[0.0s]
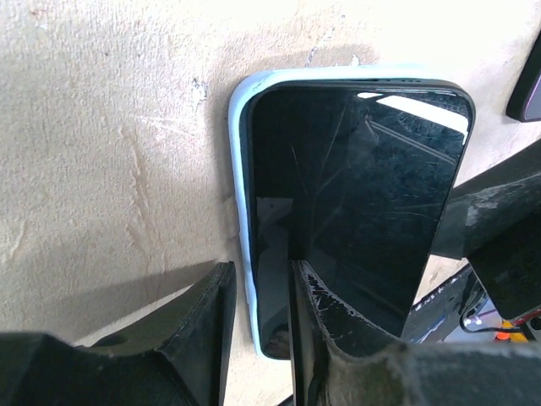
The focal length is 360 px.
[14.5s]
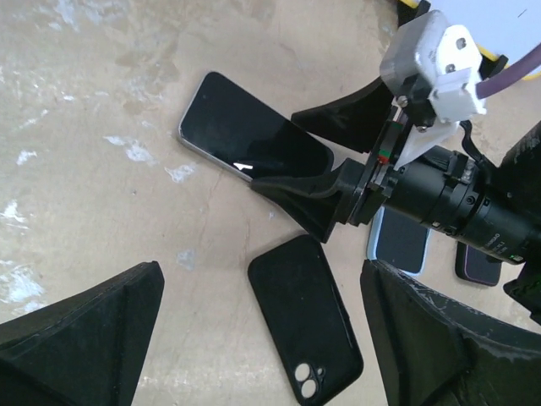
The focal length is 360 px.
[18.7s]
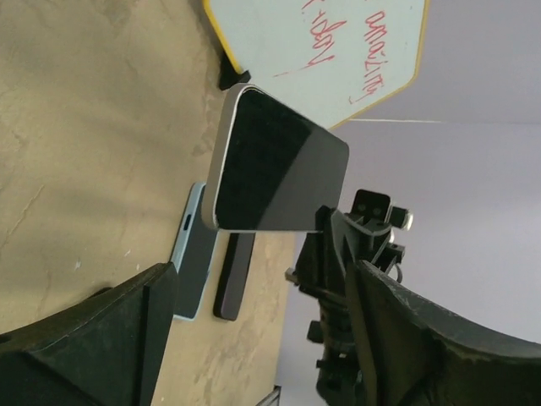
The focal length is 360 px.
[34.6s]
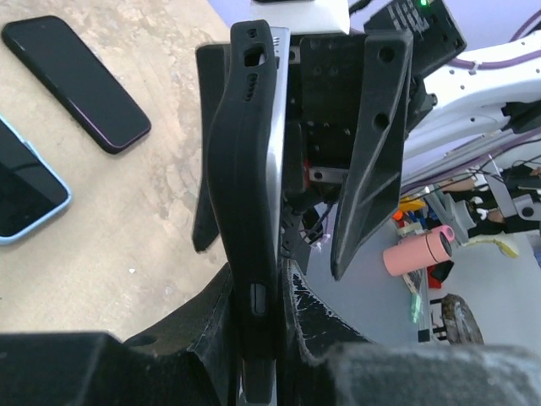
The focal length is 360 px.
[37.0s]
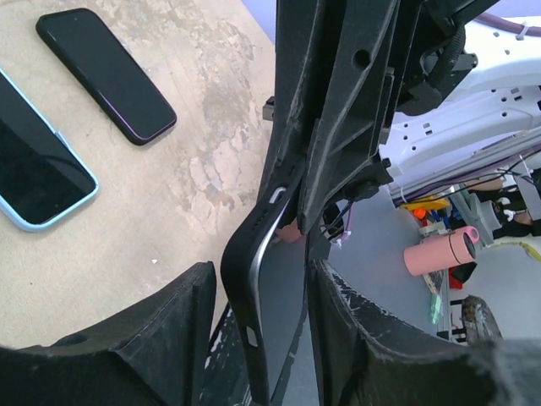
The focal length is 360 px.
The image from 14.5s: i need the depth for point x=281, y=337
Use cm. 32.3
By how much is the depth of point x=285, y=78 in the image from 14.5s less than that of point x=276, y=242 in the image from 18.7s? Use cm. 42.1
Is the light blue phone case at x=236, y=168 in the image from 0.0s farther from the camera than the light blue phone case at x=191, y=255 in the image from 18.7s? no
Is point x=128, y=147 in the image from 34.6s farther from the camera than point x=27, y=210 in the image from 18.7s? yes
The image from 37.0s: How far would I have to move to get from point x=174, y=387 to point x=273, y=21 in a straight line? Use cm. 74.9
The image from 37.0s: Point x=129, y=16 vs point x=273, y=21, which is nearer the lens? point x=129, y=16
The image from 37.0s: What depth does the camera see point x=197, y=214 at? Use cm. 42.6
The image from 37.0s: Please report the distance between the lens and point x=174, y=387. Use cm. 9.1
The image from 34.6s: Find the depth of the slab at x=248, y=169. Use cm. 7.1
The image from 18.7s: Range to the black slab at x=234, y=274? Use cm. 52.4
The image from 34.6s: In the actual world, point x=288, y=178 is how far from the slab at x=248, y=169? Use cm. 18.0
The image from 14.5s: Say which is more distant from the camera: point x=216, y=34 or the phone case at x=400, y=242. phone case at x=400, y=242
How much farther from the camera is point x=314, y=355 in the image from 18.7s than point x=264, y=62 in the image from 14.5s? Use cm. 54.6
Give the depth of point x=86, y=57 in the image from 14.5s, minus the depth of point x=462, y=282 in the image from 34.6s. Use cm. -236.9
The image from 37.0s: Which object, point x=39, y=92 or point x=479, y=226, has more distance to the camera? point x=479, y=226
